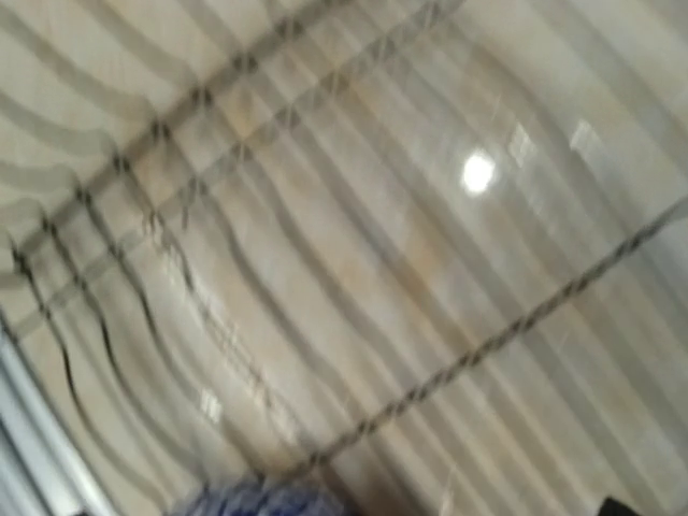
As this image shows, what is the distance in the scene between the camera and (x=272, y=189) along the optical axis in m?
0.26

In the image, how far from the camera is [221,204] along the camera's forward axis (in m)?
0.27

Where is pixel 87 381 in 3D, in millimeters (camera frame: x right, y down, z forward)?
(-136, 67, 278)

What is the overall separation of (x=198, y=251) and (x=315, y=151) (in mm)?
76

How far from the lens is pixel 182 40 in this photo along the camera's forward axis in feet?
0.90

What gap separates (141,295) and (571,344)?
0.685 feet

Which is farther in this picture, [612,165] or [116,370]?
[116,370]

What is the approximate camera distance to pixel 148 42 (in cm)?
27.9

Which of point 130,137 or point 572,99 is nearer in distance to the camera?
point 572,99

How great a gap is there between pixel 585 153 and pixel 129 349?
24.2 centimetres

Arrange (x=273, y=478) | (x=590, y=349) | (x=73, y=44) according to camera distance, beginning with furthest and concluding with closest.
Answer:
1. (x=73, y=44)
2. (x=273, y=478)
3. (x=590, y=349)

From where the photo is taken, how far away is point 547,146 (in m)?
0.23

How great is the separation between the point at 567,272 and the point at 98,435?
25.2cm

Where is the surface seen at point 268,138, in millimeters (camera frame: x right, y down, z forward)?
(-34, -58, 261)

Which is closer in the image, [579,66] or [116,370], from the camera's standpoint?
[579,66]

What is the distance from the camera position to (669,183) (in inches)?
8.69

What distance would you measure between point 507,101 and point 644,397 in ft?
0.48

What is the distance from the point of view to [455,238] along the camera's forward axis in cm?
24.0

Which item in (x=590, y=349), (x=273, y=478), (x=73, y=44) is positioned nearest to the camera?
(x=590, y=349)

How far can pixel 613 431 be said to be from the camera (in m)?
0.22

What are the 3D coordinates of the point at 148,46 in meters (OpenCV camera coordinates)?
(-0.103, -0.115, 0.279)

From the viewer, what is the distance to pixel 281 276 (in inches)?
10.10

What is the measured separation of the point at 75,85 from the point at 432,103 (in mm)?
201
